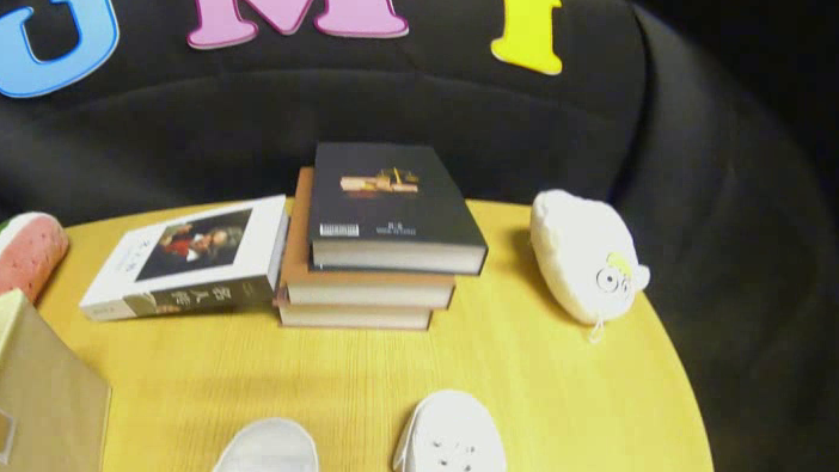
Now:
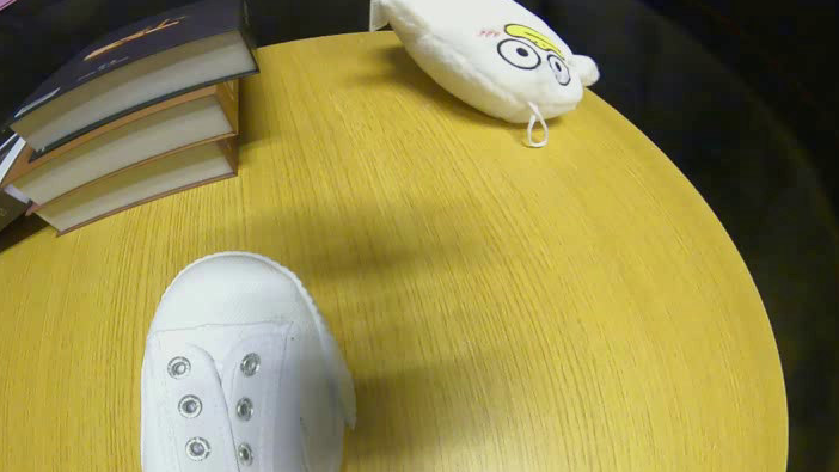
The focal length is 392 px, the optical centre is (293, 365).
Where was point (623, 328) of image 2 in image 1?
[615, 452]
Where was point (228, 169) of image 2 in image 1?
[424, 325]
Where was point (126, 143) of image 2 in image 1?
[383, 292]
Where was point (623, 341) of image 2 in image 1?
[614, 459]
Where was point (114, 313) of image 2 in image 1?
[346, 402]
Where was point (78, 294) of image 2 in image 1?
[310, 379]
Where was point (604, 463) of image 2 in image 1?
out of view
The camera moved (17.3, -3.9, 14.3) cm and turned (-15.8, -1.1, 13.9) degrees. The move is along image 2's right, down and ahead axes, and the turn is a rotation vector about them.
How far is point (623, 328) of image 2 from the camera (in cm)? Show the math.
Match in image 1: (615, 452)
Lens distortion: too large to triangulate
Depth by eye ≈ 15.1 cm
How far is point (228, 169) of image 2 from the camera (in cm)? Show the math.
Match in image 1: (424, 325)
Lens distortion: too large to triangulate
Depth by eye ≈ 24.3 cm
